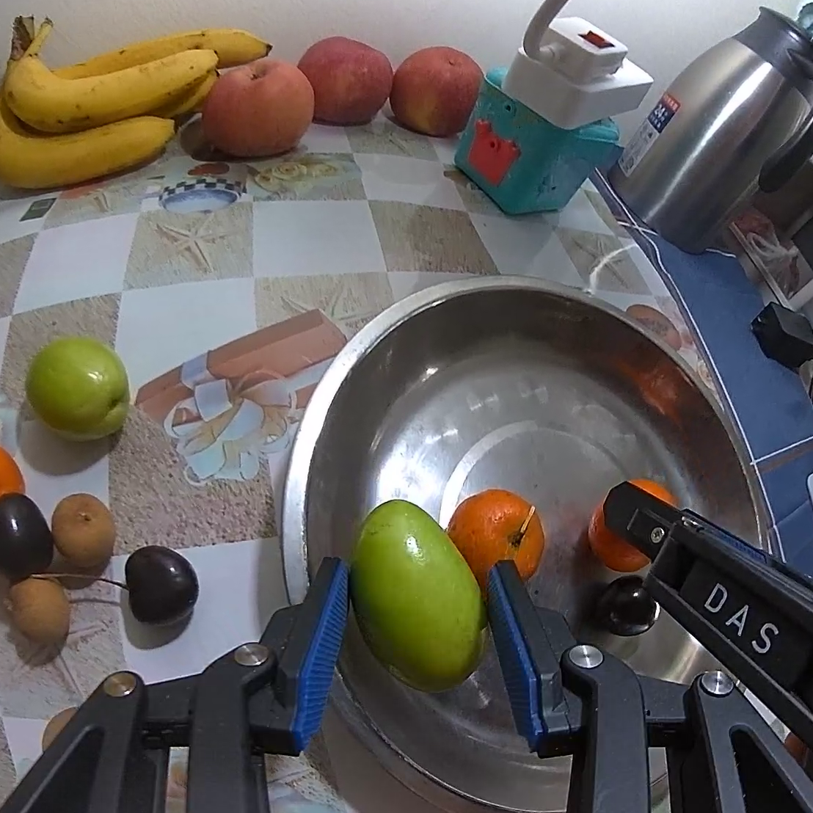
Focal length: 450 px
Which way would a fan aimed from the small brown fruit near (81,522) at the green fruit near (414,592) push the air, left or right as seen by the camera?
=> Right.
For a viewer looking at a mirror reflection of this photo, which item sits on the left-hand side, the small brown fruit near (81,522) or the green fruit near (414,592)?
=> The green fruit.
